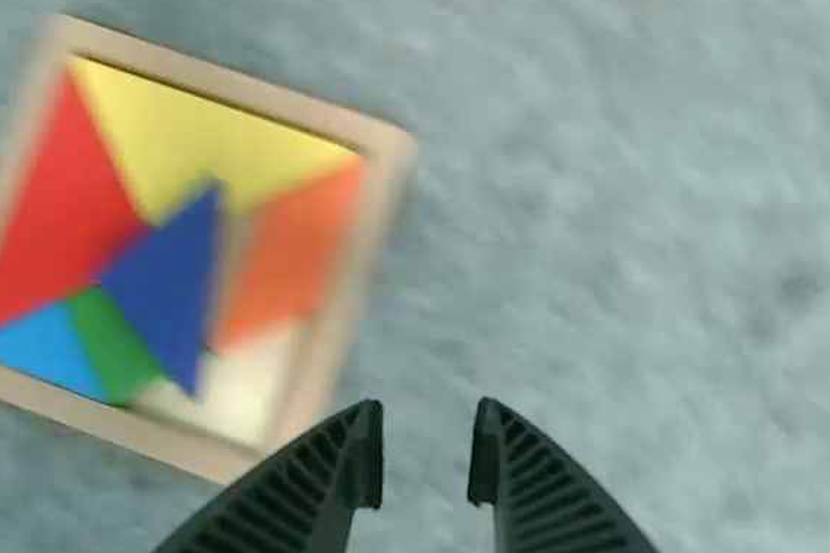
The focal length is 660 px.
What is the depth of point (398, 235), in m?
0.212
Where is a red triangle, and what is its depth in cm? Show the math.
Pixel: (75, 219)
Edges: (15, 207), (120, 249)
Size in the image = √((120 - 15)² + (249 - 207)²) = 113 px
Physical size ≈ 3.7 cm
Depth = focal length × physical size / size in the image = 660 × 3.7 / 113 = 21.6 cm
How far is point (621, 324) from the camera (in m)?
0.207
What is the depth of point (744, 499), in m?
0.201
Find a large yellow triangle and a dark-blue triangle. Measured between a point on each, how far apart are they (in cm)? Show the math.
Large yellow triangle: pixel (169, 135), depth ≈ 21.1 cm
Dark-blue triangle: pixel (157, 282), depth ≈ 20.5 cm
Difference across the image ≈ 4.7 cm
Depth difference = 21.1 - 20.5 = 0.6 cm
Distance = √(difference across the image² + depth difference²) = √(4.7² + 0.6²) = 4.7 cm
